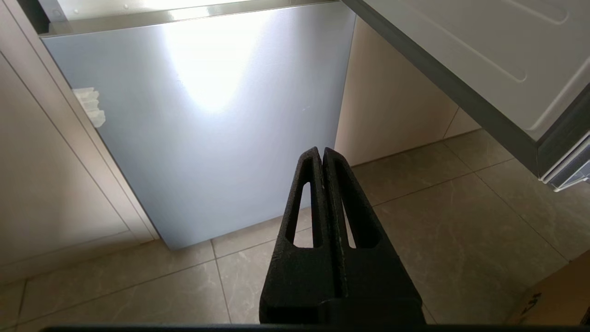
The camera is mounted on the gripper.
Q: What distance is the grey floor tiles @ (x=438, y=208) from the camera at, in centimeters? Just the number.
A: 128.1
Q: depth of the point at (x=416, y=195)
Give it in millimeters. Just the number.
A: 1319
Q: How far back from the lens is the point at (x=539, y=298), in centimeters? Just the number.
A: 96.7
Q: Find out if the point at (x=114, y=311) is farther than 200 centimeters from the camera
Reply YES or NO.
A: NO
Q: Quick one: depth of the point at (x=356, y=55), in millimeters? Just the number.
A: 881
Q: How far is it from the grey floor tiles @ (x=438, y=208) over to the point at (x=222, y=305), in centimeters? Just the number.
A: 93.6
